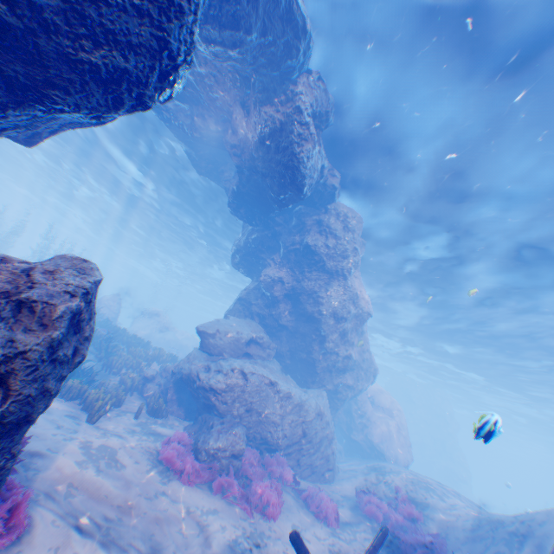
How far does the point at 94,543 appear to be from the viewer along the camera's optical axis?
4867 millimetres

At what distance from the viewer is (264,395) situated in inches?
435

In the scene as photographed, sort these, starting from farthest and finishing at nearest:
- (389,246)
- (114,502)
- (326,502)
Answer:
(389,246) → (326,502) → (114,502)

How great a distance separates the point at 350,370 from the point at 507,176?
12016mm

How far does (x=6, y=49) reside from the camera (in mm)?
3209

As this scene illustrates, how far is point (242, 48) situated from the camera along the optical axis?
24.7 ft

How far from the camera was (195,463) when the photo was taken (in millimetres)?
8164

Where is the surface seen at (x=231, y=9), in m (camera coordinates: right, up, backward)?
(-1.07, 6.31, -6.52)

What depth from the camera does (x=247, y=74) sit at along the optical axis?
28.3 feet

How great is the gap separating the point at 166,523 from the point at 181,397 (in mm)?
6414

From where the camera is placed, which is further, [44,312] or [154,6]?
[154,6]

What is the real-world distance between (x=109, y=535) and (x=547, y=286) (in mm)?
19460

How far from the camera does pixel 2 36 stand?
10.2 ft

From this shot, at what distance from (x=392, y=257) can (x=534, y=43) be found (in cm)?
1144

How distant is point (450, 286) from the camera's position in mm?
17562

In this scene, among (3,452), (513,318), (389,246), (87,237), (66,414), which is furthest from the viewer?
(87,237)

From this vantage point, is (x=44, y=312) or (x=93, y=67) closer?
(x=44, y=312)

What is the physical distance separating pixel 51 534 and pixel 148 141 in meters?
18.0

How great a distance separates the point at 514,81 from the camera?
7559 mm

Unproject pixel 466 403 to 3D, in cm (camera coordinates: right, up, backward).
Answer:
(3149, -2112, -4612)

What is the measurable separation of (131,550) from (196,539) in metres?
1.61

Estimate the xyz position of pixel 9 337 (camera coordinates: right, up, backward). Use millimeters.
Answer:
(-2868, -644, -2965)

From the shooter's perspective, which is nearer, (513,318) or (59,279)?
(59,279)
